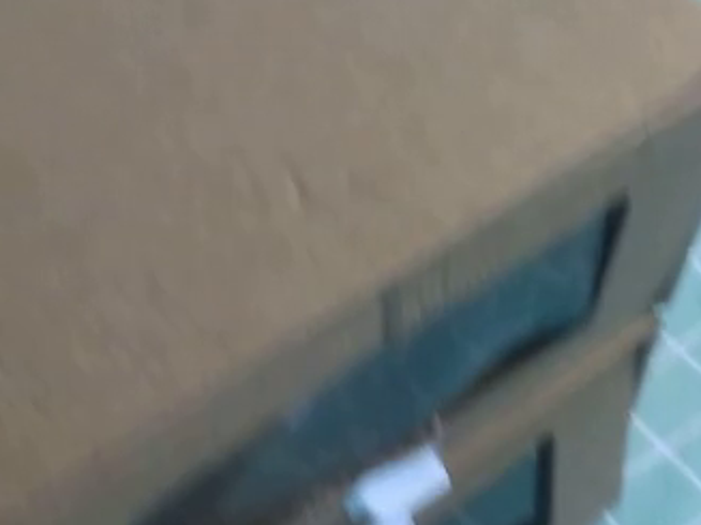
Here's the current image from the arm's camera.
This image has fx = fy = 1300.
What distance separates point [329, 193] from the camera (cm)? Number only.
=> 33.7
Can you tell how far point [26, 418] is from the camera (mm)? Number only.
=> 298
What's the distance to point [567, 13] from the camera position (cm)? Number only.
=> 37.4
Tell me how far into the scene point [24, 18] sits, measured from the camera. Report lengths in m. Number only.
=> 0.374
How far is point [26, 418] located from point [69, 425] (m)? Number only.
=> 0.010
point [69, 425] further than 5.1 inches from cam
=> yes
